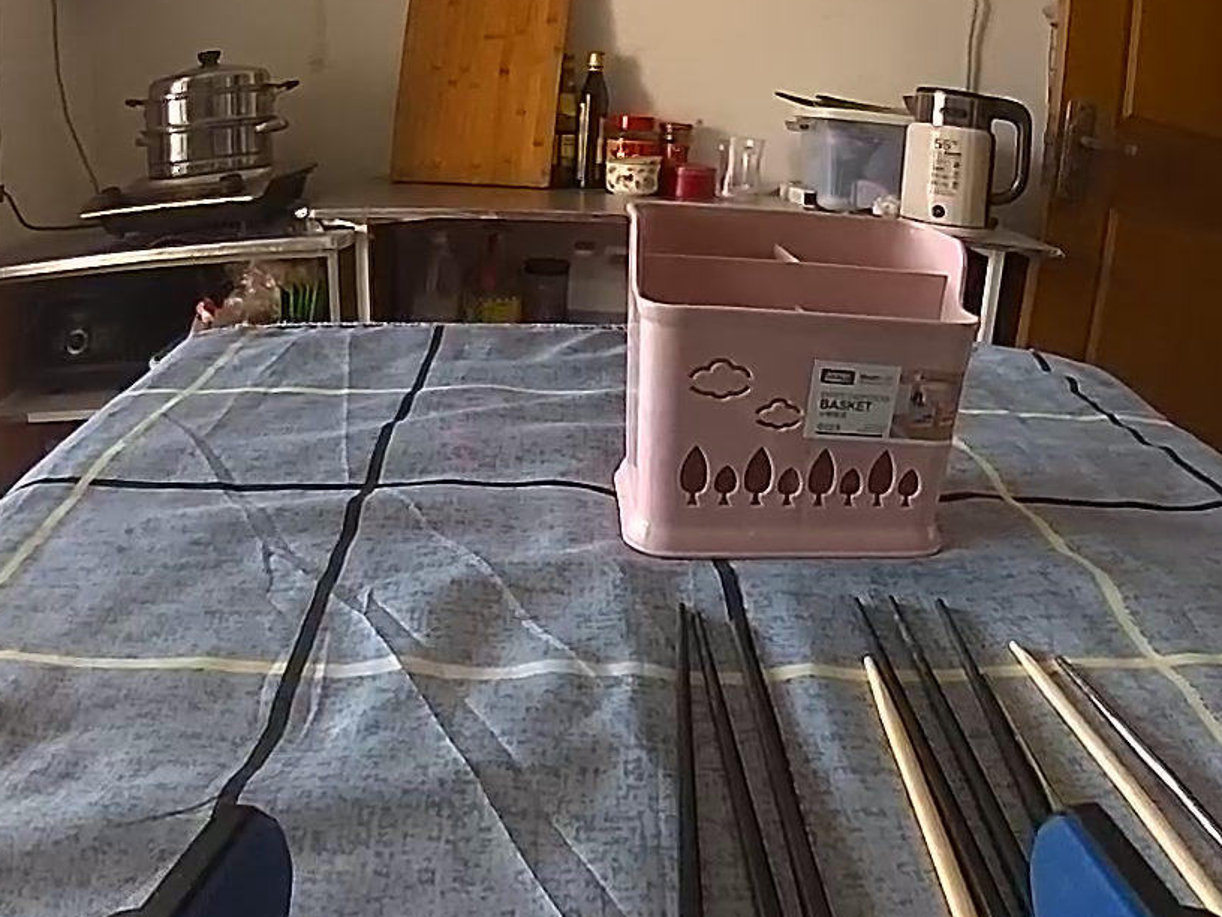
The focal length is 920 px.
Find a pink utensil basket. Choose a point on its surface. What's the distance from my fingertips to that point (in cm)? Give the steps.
Where the fingertips would meet: at (662, 789), depth ≈ 13.1 cm
Pink utensil basket: at (792, 400), depth ≈ 37.6 cm
Ahead = object depth − fingertip depth = 37.6 − 13.1 = 24.5 cm
Right of the fingertips ≈ 5.3 cm
Down from the fingertips ≈ -9.6 cm
Distance = √(ahead² + right² + down²) = √(24.5² + 5.3² + (-9.6)²) = 26.8 cm
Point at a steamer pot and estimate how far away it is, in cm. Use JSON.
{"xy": [213, 116], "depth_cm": 126.8}
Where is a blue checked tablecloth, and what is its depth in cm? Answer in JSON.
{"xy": [378, 700], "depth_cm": 29.0}
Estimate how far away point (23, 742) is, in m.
0.251
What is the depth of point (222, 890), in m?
0.086
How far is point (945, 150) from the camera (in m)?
1.294
